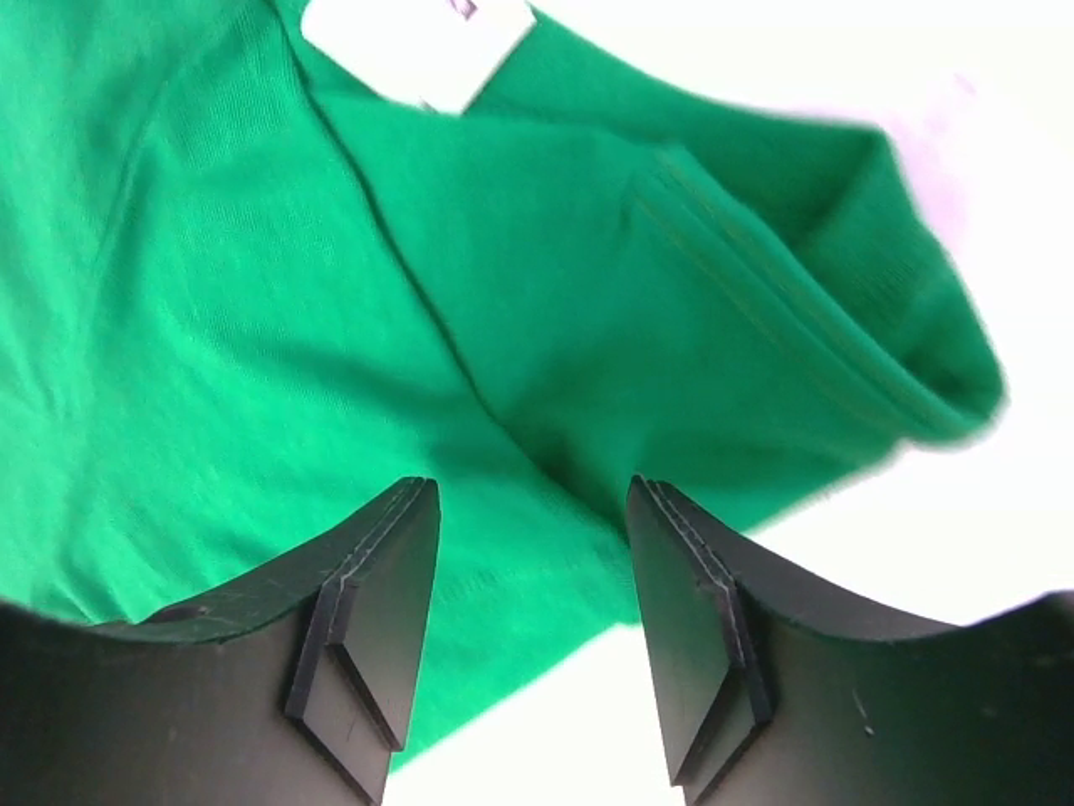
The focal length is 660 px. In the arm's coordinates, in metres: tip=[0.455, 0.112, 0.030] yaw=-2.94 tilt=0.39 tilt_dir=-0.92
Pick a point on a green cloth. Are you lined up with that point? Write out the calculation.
Green cloth: at (292, 293)
Where the gripper would land: (525, 469)
Error right in the image: about -0.056 m
Error up in the image: about 0.038 m
Image right, in the arm's axes = (cos(yaw), sin(yaw)) = (cos(-2.94), sin(-2.94)) = (-0.980, -0.200)
Image up, in the arm's axes = (-sin(yaw), cos(yaw)) = (0.200, -0.980)
Move = error right * image right + error up * image up = -0.056 * (-0.980, -0.200) + 0.038 * (0.200, -0.980) = (0.062, -0.026) m
New position = tip + move = (0.455, 0.112) + (0.062, -0.026) = (0.517, 0.086) m
Length of the move = sqrt(0.062^2 + (-0.026)^2) = 0.067 m
Lined up (within 0.02 m)? 0.067 >= 0.02, so no
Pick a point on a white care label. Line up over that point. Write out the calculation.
White care label: at (430, 54)
Where the gripper would land: (525, 469)
Error right in the image: about -0.022 m
Error up in the image: about 0.086 m
Image right, in the arm's axes = (cos(yaw), sin(yaw)) = (cos(-2.94), sin(-2.94)) = (-0.980, -0.200)
Image up, in the arm's axes = (-sin(yaw), cos(yaw)) = (0.200, -0.980)
Move = error right * image right + error up * image up = -0.022 * (-0.980, -0.200) + 0.086 * (0.200, -0.980) = (0.039, -0.080) m
New position = tip + move = (0.455, 0.112) + (0.039, -0.080) = (0.494, 0.032) m
Length of the move = sqrt(0.039^2 + (-0.080)^2) = 0.089 m
Lined up already (within 0.02 m)? 0.089 >= 0.02, so no
